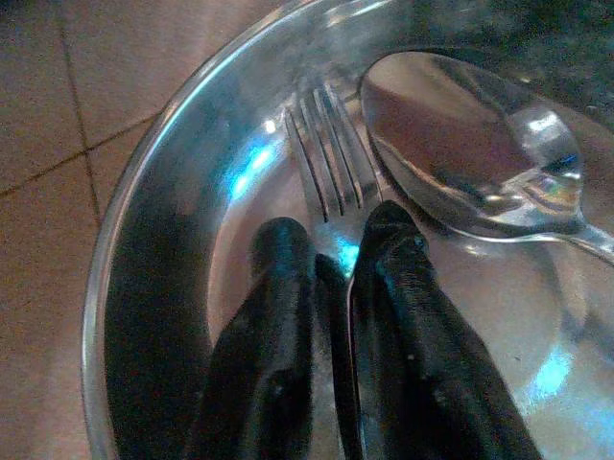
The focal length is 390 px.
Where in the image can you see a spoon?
(466, 143)

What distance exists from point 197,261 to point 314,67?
72 millimetres

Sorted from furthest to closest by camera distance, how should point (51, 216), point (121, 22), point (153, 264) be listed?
1. point (121, 22)
2. point (51, 216)
3. point (153, 264)

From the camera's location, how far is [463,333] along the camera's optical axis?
0.200 feet

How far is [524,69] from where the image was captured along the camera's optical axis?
11.7 centimetres

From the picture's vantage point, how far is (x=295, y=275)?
0.071m

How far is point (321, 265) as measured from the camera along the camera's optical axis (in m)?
0.096

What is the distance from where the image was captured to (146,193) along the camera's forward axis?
10.7cm

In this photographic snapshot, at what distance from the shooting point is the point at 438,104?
4.49 inches

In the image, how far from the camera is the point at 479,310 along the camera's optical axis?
0.106 meters

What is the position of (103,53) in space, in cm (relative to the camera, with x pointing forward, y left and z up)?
(16.4, 8.7, 7.6)

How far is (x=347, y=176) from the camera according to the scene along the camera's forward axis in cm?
11.3

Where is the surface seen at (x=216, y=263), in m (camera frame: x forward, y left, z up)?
(0.126, 0.030, -0.010)

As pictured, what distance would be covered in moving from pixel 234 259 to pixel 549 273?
0.297 feet

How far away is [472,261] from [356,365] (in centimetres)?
5.2

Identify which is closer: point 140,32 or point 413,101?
point 413,101

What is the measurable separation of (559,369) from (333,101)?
10.0 cm

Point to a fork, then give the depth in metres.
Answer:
(325,163), 0.118 metres

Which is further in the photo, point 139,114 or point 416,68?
point 139,114
